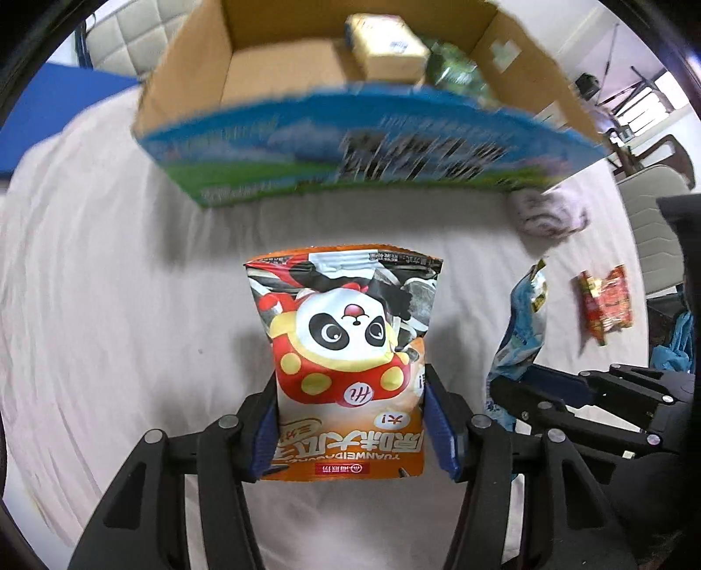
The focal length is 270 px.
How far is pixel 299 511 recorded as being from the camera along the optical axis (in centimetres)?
10.7
